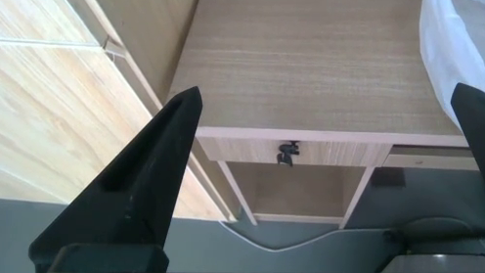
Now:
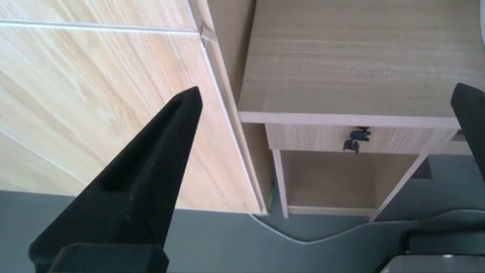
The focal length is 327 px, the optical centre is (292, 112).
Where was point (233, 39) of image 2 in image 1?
[162, 50]
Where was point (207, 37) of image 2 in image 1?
[113, 51]
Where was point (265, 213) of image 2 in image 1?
[233, 220]
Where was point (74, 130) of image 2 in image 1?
[15, 140]
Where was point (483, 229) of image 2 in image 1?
[454, 238]
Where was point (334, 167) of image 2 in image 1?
[303, 174]
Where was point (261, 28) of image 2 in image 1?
[195, 38]
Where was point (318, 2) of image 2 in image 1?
[258, 11]
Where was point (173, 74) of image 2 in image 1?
[92, 87]
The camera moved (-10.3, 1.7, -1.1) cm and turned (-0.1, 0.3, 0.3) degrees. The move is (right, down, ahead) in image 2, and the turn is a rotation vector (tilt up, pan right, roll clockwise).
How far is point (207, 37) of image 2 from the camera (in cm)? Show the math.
In image 1: (113, 51)
Lens distortion: small
Without the rotation = (113, 51) rotated by (0.1, -0.3, -0.3) degrees = (110, 51)
Shift in x = 110 - 207 = -97 px
Pixels from centre = 110 - 292 = -182 px
Depth = (focal length * move right - pixels from centre * move ahead) / shift = (327 * (-10.3) - (-182) * (-1.1)) / (-97) = (-3368.1 - 200.2) / (-97) = -3568.3 / (-97) = 36.8 cm
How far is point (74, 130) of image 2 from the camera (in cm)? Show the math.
In image 1: (15, 140)
Lens distortion: small
Without the rotation = (15, 140) rotated by (0.1, -0.3, -0.3) degrees = (12, 141)
Shift in x = 12 - 74 = -62 px
Pixels from centre = 12 - 292 = -280 px
Depth = (focal length * move right - pixels from centre * move ahead) / shift = (327 * (-10.3) - (-280) * (-1.1)) / (-62) = (-3368.1 - 308) / (-62) = -3676.1 / (-62) = 59.3 cm
